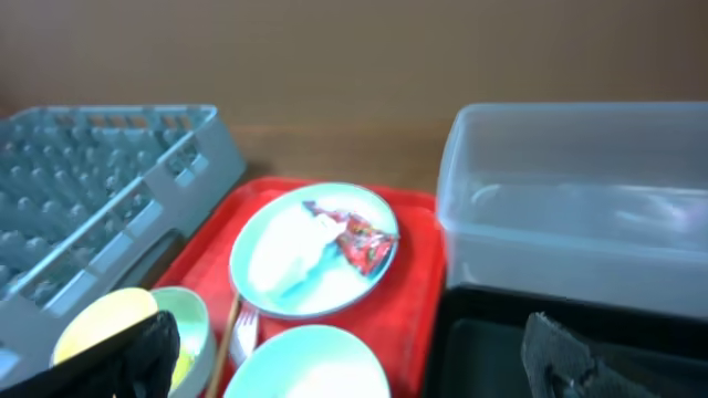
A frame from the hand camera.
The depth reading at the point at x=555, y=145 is 367 mm.
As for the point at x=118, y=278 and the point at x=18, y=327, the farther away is the point at x=118, y=278.
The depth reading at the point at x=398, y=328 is 320 mm.
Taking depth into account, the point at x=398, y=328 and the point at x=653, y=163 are 297 mm apart.
